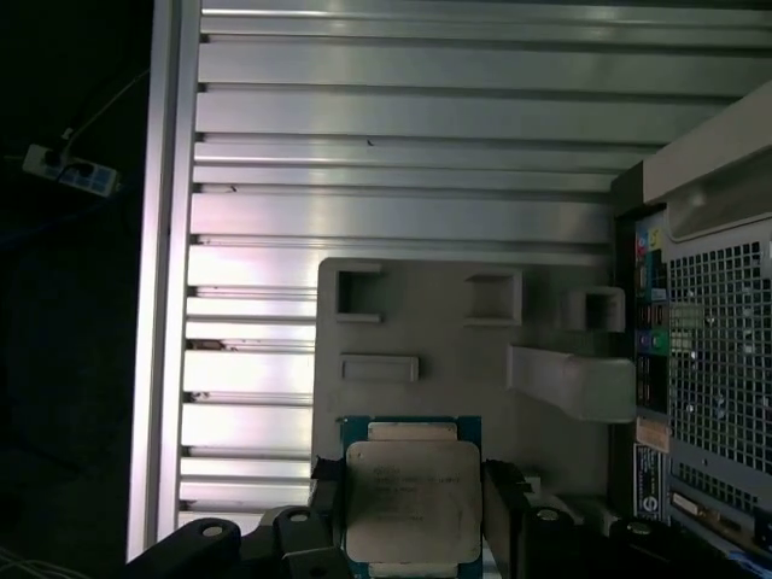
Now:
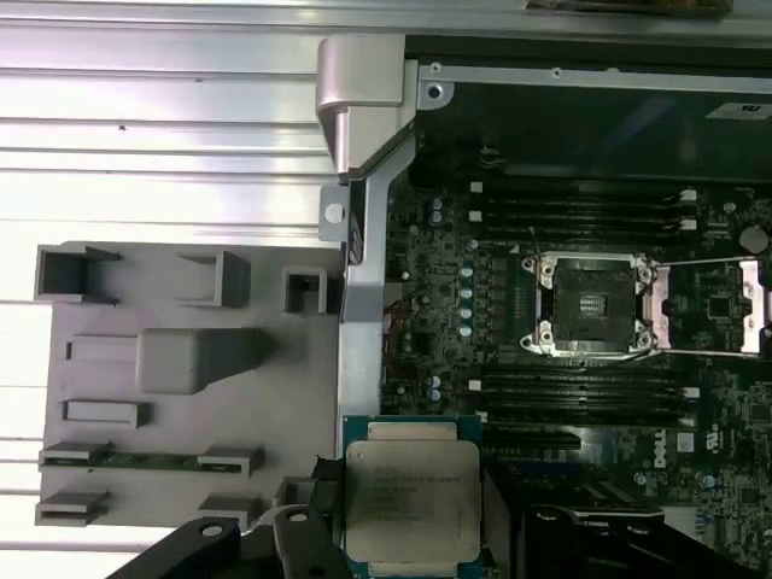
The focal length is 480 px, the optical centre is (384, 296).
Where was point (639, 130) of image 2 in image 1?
out of view
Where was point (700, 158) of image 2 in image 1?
out of view
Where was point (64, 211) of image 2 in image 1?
[320, 227]
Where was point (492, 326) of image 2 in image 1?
out of view
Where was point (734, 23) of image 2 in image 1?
out of view
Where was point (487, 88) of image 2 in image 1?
out of view
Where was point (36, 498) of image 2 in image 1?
hidden
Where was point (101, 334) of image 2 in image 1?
[368, 353]
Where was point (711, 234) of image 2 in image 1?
out of view
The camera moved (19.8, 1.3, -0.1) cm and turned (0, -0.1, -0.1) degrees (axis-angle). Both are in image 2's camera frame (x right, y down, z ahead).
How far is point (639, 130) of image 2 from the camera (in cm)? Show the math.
In image 1: out of view, so can't triangulate
Depth by eye: about 26.1 cm
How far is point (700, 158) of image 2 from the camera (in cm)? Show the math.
In image 1: out of view, so can't triangulate
Depth by eye: about 30.1 cm
